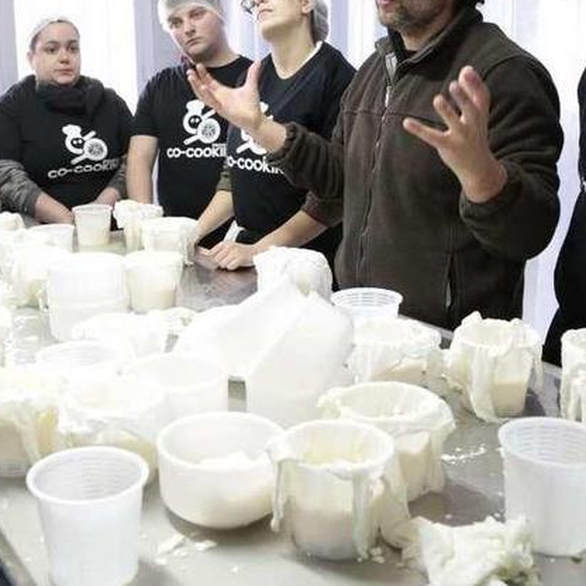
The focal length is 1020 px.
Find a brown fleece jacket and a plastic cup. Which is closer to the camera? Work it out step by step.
Brown fleece jacket: at (419, 183), depth ≈ 188.9 cm
Plastic cup: at (555, 479), depth ≈ 114.7 cm
Compare the depths: 114.7 < 188.9
Answer: plastic cup
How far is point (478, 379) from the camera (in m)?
1.425
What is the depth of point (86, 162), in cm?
307.8
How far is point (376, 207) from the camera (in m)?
1.962
